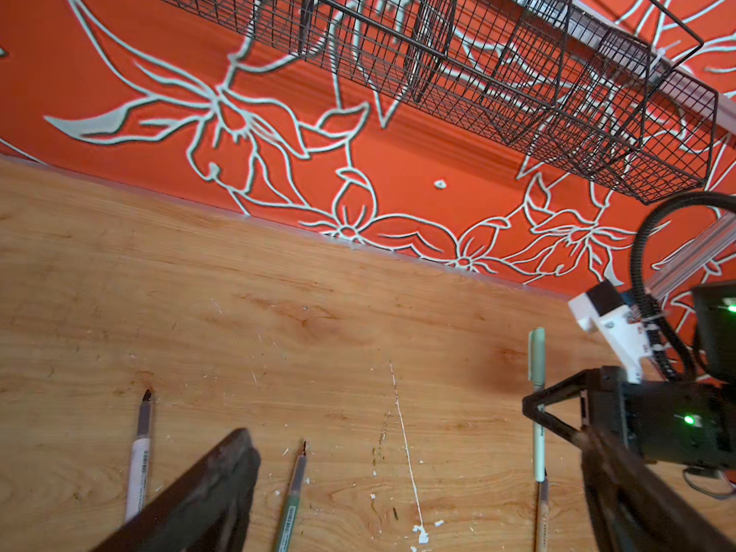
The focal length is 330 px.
**Which horizontal direction does the light green pen seen at (292, 503) take toward the tan pen seen at (542, 505) in this image, right or left? Format: JSON**
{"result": "right"}

**fingertips past the light green pen seen at (292, 503) after moving the gripper 6 centimetres forward? Format: JSON**
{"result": false}

